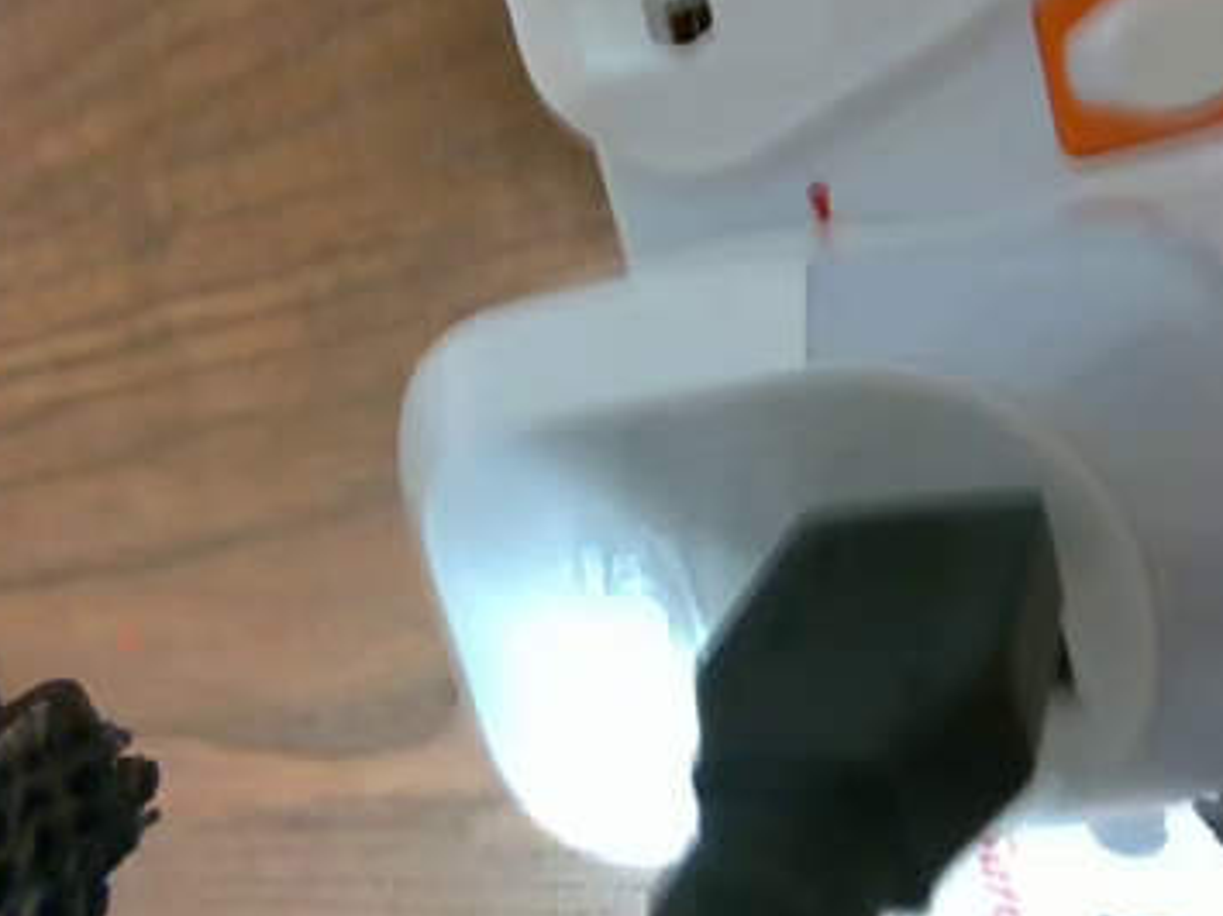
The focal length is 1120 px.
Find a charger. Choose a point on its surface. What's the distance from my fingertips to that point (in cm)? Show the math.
Where the fingertips would meet: pixel (628, 737), depth ≈ 9.5 cm
Charger: pixel (866, 717), depth ≈ 4.8 cm
Ahead = object depth - fingertip depth = 4.8 - 9.5 = -4.7 cm
Right of the fingertips ≈ 1.0 cm
Down from the fingertips ≈ -1.8 cm
Total distance = √(ahead² + right² + down²) = √((-4.7)² + 1.0² + (-1.8)²) = 5.1 cm
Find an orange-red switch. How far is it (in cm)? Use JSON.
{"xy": [1176, 46], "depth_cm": 9.2}
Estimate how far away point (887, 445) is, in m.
0.072
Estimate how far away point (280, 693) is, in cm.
17.7
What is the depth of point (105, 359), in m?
0.173
